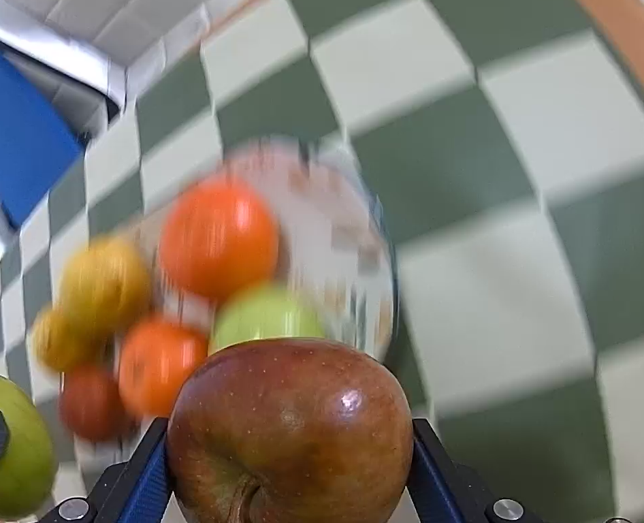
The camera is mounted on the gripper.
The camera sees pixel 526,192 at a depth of 7.0 in.
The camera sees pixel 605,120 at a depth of 6.4 in.
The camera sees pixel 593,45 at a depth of 6.6 in.
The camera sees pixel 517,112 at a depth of 7.3 in.
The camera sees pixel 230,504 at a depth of 3.1 in.
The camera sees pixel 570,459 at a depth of 5.8 in.
